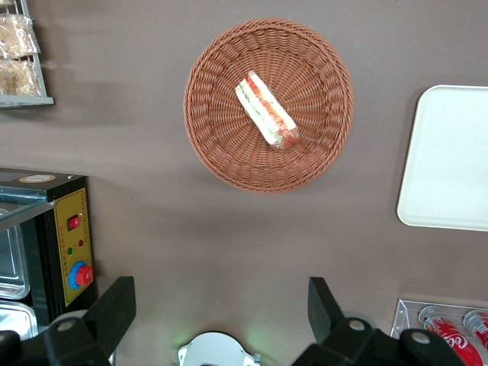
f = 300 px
Q1. Suppose a robot drags the tray seen at [450, 161] a little to the left. Relative to the image, is that away from the centre or toward the centre?
A1. toward the centre

Q2. If this photo were cut into a left photo and a right photo, which one, right or left, would the tray seen at [450, 161] mostly be missing from?
A2. left

